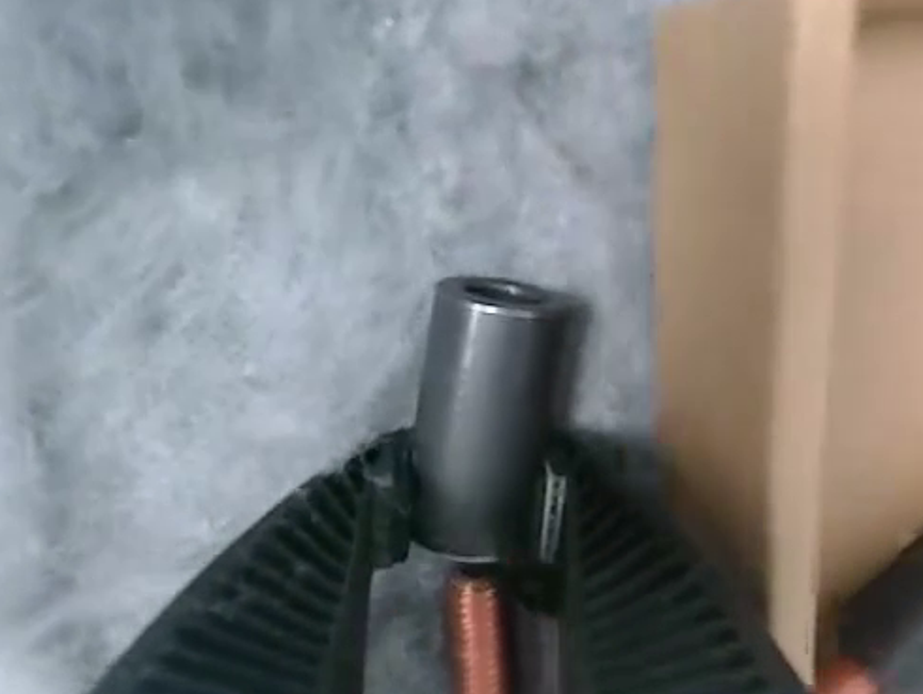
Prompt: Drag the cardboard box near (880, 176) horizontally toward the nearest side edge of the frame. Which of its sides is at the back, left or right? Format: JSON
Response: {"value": "left"}

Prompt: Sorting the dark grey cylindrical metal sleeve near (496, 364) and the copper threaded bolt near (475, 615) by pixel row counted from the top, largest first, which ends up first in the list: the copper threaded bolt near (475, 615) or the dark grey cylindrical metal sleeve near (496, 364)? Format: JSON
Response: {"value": "the copper threaded bolt"}

